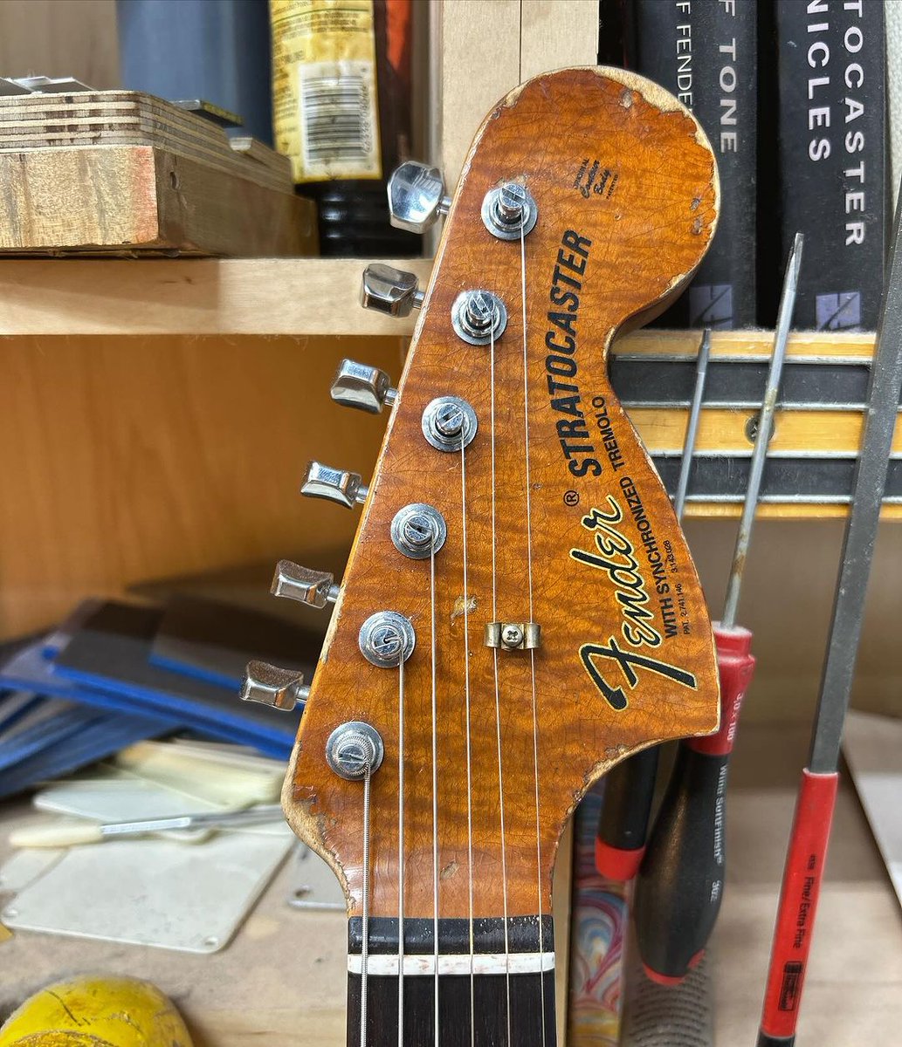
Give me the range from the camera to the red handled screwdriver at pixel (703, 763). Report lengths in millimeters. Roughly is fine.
283
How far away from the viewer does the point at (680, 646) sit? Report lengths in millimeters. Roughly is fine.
248
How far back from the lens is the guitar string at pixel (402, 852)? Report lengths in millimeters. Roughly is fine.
246
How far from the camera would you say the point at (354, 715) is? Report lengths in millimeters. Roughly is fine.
246
